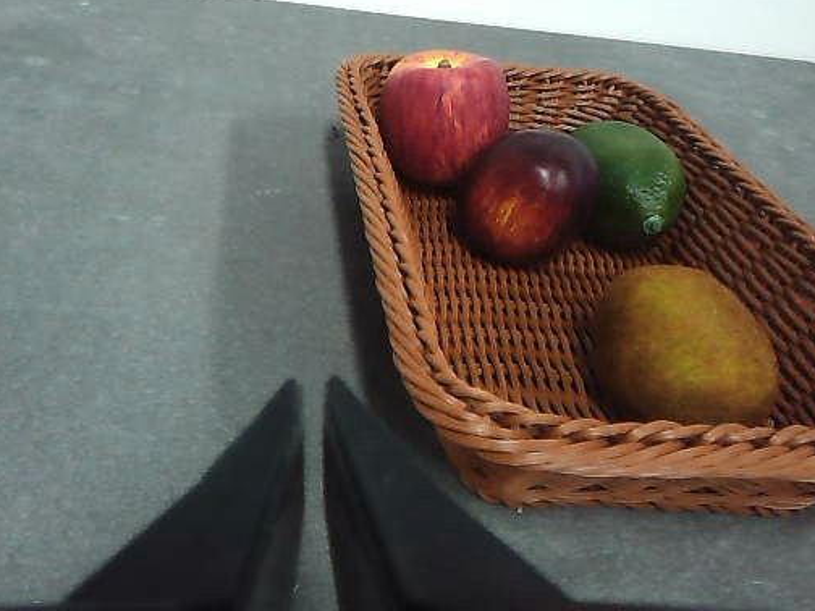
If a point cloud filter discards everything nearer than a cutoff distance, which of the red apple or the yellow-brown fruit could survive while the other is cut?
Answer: the red apple
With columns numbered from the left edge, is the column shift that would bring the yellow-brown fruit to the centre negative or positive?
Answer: negative
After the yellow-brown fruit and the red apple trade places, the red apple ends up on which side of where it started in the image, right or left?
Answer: right
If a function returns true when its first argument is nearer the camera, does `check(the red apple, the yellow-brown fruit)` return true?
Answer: no
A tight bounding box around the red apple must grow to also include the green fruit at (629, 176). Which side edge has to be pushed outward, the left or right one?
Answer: right
